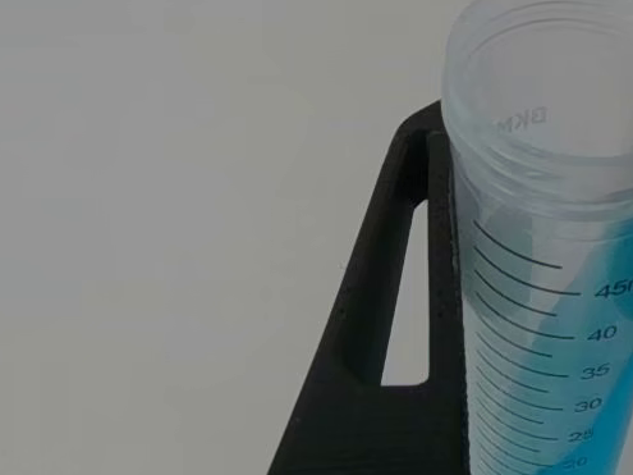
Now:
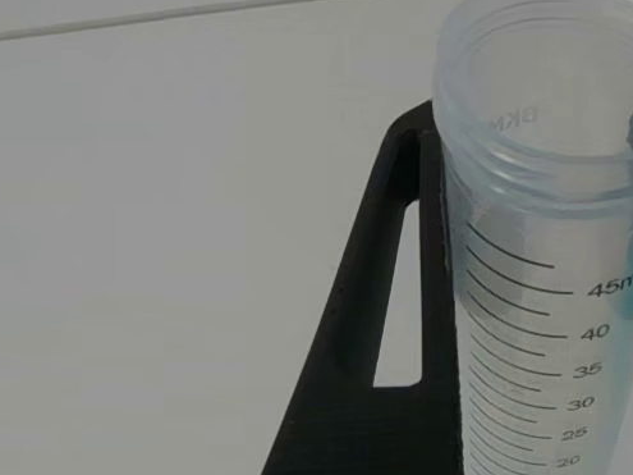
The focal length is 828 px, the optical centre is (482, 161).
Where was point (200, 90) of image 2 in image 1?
[106, 0]
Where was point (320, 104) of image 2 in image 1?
[234, 46]
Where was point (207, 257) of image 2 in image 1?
[78, 176]
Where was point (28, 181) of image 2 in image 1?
out of view
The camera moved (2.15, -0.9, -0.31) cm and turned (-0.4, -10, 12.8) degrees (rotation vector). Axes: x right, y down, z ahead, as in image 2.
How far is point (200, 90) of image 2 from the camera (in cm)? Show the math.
In image 1: (106, 0)
Lens distortion: small
Without the rotation = (106, 0) rotated by (0.4, 10, -12.8) degrees = (243, 71)
Disparity in x = 243 - 200 = 43 px
Pixels from centre = 243 - 482 = -239 px
Depth = (focal length * move right - pixels from centre * move ahead) / disparity = (828 * 2.15 - (-239) * (-0.31)) / 43 = (1780.2 - 74.09) / 43 = 1706.11 / 43 = 39.7 cm
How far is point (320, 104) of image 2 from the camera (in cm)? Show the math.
In image 1: (234, 46)
Lens distortion: small
Without the rotation = (234, 46) rotated by (0.4, 10, -12.8) degrees = (365, 85)
Disparity in x = 365 - 320 = 45 px
Pixels from centre = 365 - 482 = -117 px
Depth = (focal length * move right - pixels from centre * move ahead) / disparity = (828 * 2.15 - (-117) * (-0.31)) / 45 = (1780.2 - 36.27) / 45 = 1743.93 / 45 = 38.8 cm
